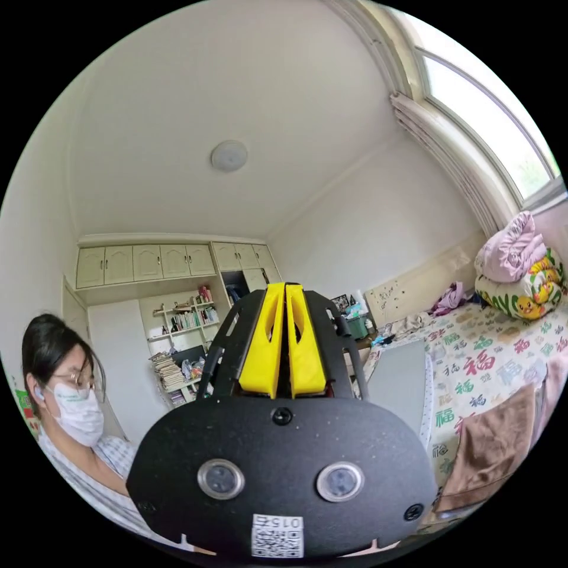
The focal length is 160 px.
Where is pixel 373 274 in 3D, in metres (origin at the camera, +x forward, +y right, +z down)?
(2.494, 1.441, -0.221)

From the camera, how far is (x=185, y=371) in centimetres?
195.1

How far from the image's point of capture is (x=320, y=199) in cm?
294.0

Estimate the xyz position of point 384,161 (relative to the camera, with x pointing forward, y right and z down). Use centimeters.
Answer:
(203.7, 169.5, -215.4)

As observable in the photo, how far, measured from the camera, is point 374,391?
100.9cm

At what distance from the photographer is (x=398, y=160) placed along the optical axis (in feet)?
6.15

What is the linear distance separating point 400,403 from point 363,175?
10.495ft

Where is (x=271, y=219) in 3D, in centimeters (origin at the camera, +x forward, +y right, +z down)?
(320.1, -28.1, -138.8)

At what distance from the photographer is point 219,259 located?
284.8 cm

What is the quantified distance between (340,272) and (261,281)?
1.57 metres

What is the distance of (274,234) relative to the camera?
375.6 cm

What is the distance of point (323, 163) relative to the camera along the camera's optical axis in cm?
217.8

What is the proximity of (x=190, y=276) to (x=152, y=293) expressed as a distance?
0.76 meters

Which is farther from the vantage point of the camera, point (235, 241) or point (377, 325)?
point (235, 241)

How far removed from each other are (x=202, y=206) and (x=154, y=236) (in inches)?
35.32

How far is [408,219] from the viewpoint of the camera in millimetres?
2000

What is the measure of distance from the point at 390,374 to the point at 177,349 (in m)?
2.93

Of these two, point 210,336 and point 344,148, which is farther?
point 210,336

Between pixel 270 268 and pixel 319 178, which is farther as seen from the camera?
pixel 270 268

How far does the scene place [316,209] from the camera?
9.941 feet

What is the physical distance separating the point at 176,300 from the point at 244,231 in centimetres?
188.7
